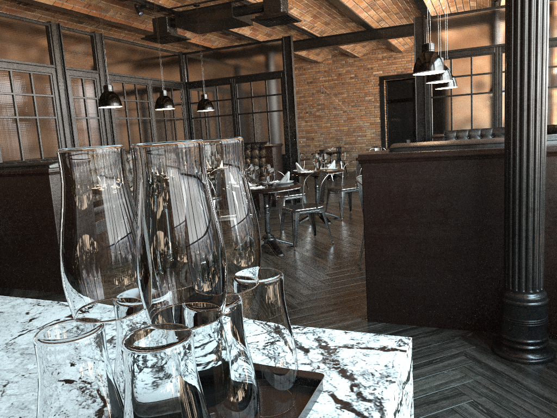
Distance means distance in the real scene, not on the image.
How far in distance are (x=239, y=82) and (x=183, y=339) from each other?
925 centimetres

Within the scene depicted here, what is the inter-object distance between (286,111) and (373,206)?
20.3 ft

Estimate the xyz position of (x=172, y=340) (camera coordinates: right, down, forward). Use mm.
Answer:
(-113, 140, 512)

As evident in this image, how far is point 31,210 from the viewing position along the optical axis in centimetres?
444

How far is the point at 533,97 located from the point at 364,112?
1287cm

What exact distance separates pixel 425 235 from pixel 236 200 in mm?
2658

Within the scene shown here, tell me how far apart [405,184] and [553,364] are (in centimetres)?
129

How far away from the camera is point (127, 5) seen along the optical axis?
326 inches

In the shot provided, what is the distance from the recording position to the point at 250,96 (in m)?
9.35

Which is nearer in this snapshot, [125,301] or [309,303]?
[125,301]

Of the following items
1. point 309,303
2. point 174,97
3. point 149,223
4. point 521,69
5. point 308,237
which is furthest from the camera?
point 174,97

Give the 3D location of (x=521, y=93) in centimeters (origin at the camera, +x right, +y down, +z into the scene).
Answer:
(125, -59, 247)

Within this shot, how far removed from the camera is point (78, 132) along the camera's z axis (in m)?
7.27

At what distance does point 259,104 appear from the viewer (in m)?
9.31

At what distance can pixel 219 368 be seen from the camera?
61 centimetres

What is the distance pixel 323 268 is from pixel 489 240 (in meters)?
1.99

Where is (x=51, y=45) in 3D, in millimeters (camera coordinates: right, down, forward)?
(-3194, -2291, 6784)

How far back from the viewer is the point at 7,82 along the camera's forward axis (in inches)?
244

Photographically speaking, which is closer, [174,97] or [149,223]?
[149,223]

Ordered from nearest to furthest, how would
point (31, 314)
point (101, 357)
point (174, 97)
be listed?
1. point (101, 357)
2. point (31, 314)
3. point (174, 97)

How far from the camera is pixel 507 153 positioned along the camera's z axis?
2593 millimetres

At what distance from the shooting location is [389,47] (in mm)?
13282

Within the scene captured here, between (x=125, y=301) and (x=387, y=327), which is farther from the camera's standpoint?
(x=387, y=327)
